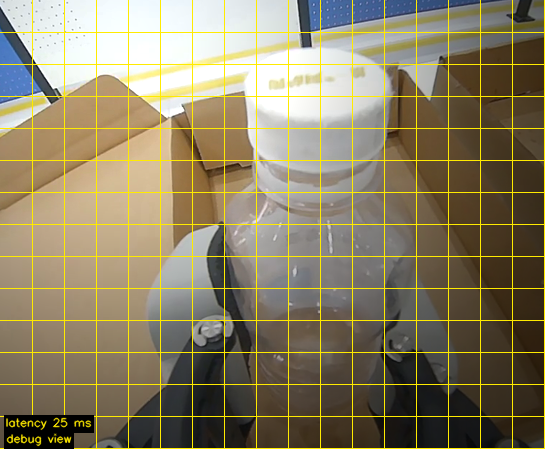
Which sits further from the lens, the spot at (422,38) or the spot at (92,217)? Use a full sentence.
For the spot at (92,217) versus the spot at (422,38), the deeper object is the spot at (422,38).
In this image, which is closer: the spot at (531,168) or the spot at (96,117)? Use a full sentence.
Comparing the spot at (531,168) and the spot at (96,117), the smaller distance from the camera belongs to the spot at (531,168).
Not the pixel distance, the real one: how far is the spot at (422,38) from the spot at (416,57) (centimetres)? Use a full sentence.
The vector from the spot at (422,38) to the spot at (416,57) has a length of 22.0 centimetres.
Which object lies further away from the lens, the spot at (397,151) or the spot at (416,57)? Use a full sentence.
Measured from the camera, the farther of the spot at (397,151) and the spot at (416,57) is the spot at (416,57).
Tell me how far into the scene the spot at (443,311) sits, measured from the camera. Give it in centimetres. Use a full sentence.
In camera coordinates, the spot at (443,311) has a depth of 23.7 centimetres.
